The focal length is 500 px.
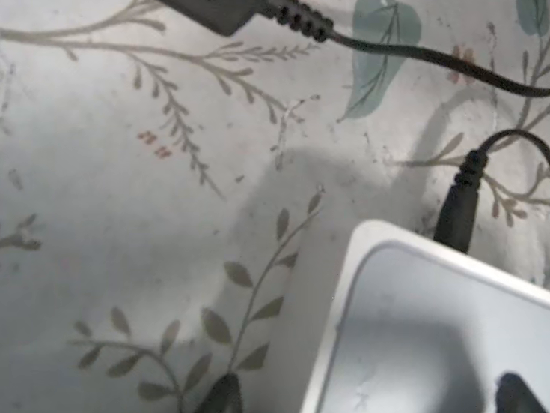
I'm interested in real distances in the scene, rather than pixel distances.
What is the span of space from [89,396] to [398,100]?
0.084m

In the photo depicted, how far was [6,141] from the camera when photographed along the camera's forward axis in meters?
0.093

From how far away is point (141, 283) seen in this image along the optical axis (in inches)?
4.00

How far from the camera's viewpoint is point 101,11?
9.7 cm

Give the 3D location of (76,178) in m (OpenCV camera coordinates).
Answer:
(-0.034, -0.005, 0.097)

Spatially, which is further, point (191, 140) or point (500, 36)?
point (500, 36)

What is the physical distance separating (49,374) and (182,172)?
0.037 meters

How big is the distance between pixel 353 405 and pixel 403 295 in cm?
1.9

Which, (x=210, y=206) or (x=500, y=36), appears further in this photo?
(x=500, y=36)

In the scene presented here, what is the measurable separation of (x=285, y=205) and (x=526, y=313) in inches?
2.18

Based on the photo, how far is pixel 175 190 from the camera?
0.338ft

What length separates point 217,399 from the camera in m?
0.094

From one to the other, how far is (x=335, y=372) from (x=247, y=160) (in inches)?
1.66

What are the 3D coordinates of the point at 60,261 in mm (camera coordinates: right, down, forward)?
(-35, 8, 97)

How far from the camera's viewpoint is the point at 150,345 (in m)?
0.103

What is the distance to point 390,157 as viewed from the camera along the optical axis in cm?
12.0

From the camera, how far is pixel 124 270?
0.101 m

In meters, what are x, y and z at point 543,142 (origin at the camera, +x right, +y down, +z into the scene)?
(0.079, -0.017, 0.137)

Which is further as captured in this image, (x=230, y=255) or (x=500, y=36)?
(x=500, y=36)

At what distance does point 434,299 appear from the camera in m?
0.096

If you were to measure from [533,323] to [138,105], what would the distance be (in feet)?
0.298
